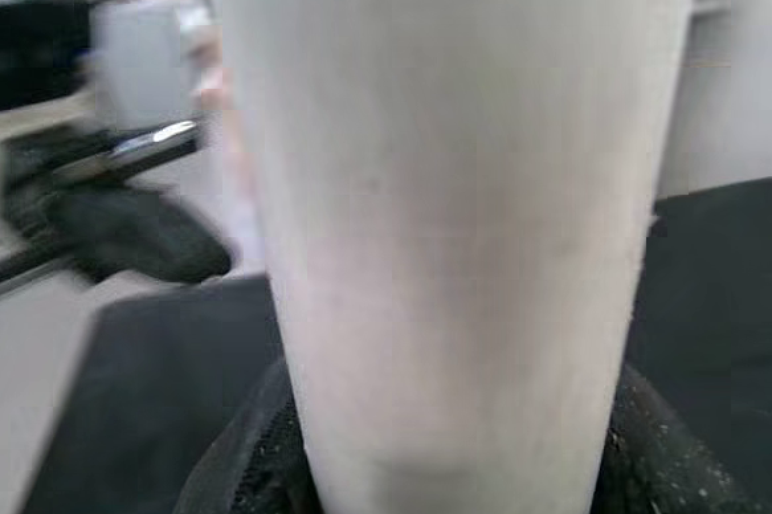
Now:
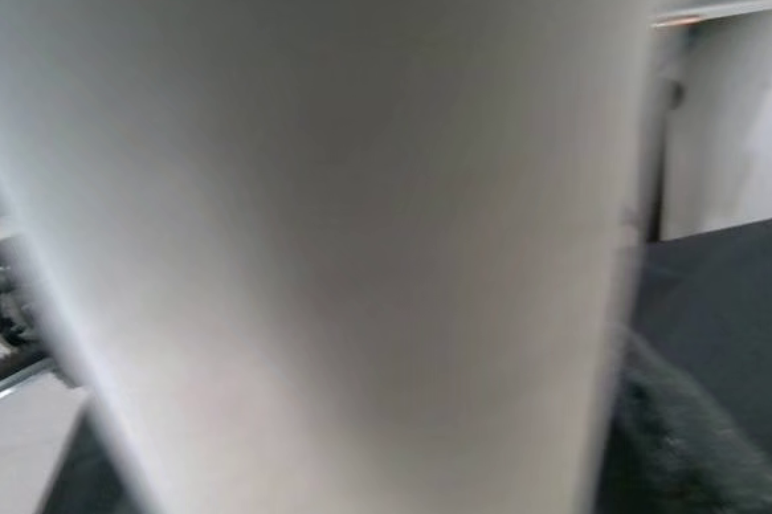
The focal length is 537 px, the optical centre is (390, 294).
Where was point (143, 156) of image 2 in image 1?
out of view
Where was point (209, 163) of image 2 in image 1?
out of view
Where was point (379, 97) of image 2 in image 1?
out of view
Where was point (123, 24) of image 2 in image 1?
out of view
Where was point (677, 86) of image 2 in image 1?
hidden
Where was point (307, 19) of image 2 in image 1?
out of view
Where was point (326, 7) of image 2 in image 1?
out of view
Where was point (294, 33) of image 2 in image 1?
out of view
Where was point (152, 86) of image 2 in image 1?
out of view
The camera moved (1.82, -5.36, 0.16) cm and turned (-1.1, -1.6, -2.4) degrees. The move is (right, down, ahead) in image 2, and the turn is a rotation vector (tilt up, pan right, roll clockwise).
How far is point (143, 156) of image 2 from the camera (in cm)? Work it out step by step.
Same point in image 1: out of view, so can't triangulate
Depth by eye ≈ 4.2 cm
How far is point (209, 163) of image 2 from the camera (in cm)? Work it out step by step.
Same point in image 1: out of view, so can't triangulate
Depth by eye ≈ 4.3 cm
